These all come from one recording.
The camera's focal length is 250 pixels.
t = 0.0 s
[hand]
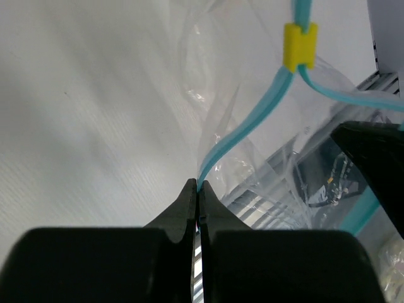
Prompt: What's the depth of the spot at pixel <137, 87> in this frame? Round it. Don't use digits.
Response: Twenty-eight centimetres

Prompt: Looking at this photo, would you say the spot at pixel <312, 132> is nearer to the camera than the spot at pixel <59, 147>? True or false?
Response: False

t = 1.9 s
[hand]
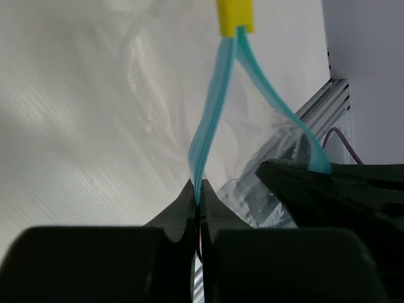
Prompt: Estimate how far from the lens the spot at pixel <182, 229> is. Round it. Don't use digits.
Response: Seven centimetres

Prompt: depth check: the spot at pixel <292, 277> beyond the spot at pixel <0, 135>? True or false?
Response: False

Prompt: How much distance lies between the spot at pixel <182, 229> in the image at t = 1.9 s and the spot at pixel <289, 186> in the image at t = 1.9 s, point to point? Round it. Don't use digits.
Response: Nine centimetres

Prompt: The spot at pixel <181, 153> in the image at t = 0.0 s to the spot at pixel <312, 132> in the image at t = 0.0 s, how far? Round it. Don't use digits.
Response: Twenty-seven centimetres

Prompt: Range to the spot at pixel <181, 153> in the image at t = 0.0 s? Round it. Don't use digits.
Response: Thirty-two centimetres

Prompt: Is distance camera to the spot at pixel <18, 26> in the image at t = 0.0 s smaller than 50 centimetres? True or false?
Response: True

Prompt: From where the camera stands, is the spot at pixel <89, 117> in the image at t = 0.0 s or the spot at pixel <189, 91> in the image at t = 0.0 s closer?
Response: The spot at pixel <89, 117> in the image at t = 0.0 s

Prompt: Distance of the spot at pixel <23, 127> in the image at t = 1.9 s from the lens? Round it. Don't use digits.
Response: Twenty centimetres

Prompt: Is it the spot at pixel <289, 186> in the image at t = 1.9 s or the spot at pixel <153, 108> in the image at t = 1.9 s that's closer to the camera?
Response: The spot at pixel <289, 186> in the image at t = 1.9 s

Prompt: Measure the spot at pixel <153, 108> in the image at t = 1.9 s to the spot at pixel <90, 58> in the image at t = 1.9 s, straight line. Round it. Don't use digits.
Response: Eight centimetres

